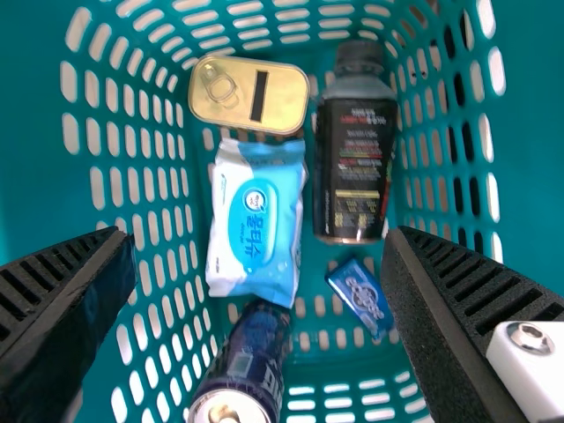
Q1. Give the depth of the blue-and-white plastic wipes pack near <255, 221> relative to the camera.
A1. 29.6 centimetres from the camera.

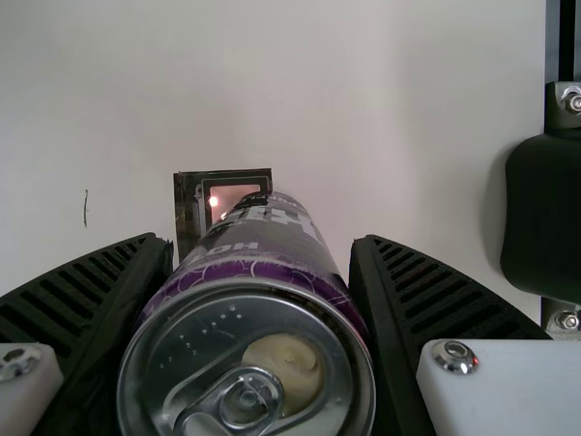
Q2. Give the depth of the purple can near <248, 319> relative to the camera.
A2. 8.3 centimetres from the camera.

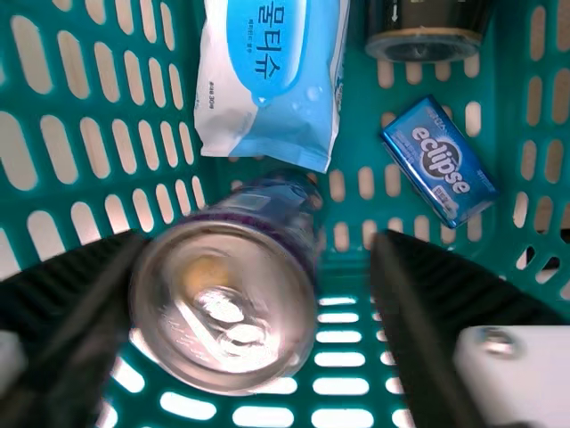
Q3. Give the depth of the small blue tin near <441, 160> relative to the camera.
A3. 20.8 centimetres from the camera.

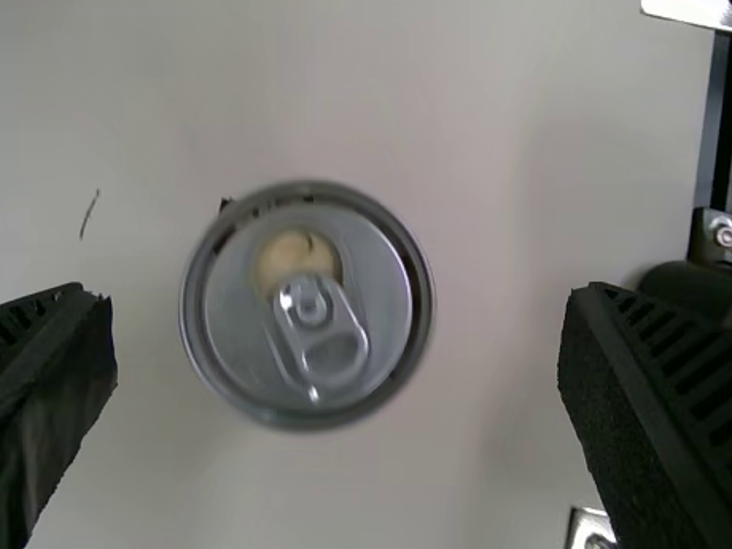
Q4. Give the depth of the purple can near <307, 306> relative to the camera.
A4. 13.2 centimetres from the camera.

